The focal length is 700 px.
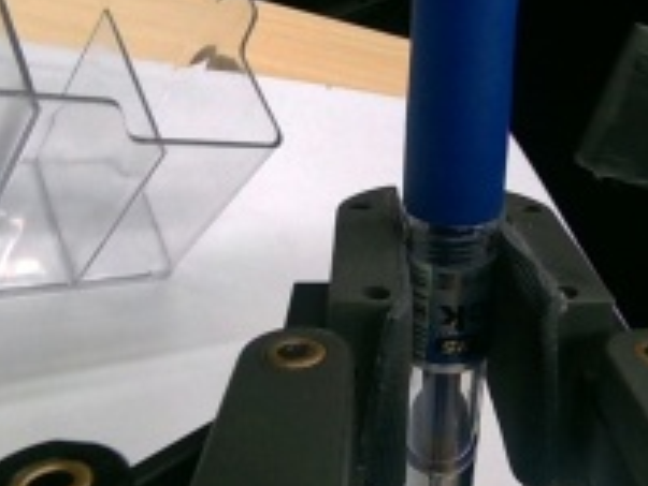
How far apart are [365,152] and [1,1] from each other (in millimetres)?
256

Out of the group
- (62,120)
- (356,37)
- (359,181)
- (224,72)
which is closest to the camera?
(62,120)

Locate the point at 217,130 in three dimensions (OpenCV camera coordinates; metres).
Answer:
(-0.038, -0.041, 0.258)

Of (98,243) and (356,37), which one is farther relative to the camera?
(356,37)

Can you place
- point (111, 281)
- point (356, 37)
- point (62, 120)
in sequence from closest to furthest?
point (62, 120) → point (111, 281) → point (356, 37)

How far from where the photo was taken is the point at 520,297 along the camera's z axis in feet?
0.285

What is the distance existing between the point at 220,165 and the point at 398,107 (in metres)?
0.265

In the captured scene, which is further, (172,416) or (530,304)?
(172,416)

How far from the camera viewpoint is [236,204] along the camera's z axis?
337 mm

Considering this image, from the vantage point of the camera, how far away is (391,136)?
44.6 centimetres

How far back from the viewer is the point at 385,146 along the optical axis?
1.434ft

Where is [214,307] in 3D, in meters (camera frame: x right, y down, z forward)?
(-0.044, 0.027, 0.296)

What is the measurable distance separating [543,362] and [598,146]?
0.051m

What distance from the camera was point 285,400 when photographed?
0.067 m

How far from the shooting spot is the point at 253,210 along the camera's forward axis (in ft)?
1.116

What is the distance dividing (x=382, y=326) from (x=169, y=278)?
0.725ft

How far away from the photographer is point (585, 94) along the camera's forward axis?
43.16 inches

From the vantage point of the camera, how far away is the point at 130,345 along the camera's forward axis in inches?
10.44

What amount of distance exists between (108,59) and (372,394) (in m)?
0.192

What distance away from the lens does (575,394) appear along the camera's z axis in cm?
7.7

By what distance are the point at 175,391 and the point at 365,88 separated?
0.977ft

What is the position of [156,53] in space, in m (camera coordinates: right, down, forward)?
(-0.057, -0.066, 0.249)

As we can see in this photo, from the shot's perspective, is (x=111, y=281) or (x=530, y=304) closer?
(x=530, y=304)
